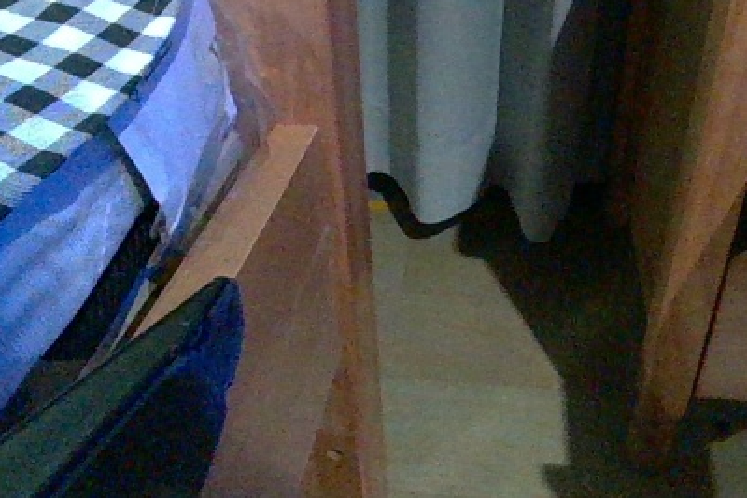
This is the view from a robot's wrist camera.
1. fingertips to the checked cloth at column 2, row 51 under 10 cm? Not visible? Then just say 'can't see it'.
no
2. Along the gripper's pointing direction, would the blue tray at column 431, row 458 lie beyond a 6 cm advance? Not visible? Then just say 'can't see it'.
can't see it
